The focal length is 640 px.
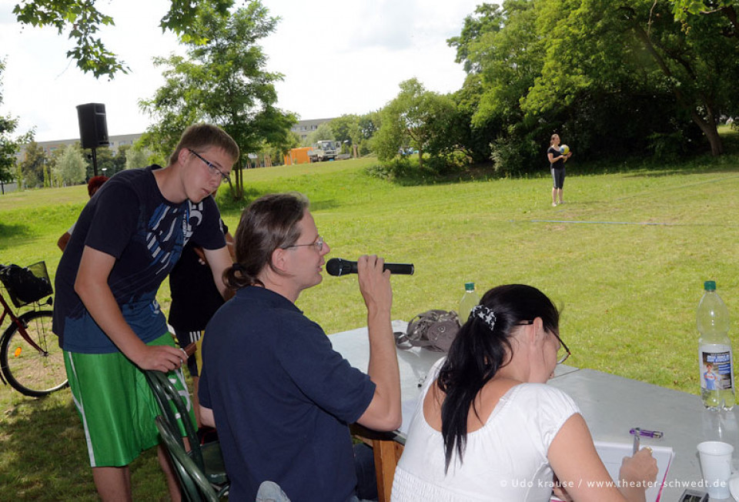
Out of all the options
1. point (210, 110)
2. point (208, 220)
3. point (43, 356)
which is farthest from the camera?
point (210, 110)

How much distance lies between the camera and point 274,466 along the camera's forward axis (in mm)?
1641

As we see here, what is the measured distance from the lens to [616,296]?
6.62 metres

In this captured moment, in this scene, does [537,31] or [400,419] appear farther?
[537,31]

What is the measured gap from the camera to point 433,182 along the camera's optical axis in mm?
26906

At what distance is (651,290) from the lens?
668cm

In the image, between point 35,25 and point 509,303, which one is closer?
point 509,303

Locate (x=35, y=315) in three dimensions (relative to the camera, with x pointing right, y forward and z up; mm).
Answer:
(-3022, 5816, -581)

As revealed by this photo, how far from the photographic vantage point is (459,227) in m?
12.1

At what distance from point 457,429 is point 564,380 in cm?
99

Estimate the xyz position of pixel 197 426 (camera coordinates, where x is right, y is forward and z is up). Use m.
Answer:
(-0.83, 3.11, -0.85)

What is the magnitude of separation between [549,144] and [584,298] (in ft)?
66.9

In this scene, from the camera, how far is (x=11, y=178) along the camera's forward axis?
1970 centimetres

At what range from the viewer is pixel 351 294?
8141 millimetres

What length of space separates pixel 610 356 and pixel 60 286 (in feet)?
13.1

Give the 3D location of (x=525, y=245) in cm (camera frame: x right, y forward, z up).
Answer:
(235, 970, 8)

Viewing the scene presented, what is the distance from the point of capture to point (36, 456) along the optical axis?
4359mm

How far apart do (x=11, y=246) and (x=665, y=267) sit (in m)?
17.1

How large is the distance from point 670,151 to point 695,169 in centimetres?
308

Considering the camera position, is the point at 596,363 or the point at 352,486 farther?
the point at 596,363

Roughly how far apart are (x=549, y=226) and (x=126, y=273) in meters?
9.56

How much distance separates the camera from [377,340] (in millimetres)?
1774

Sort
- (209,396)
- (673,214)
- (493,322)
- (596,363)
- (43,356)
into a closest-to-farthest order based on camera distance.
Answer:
(493,322)
(209,396)
(596,363)
(43,356)
(673,214)
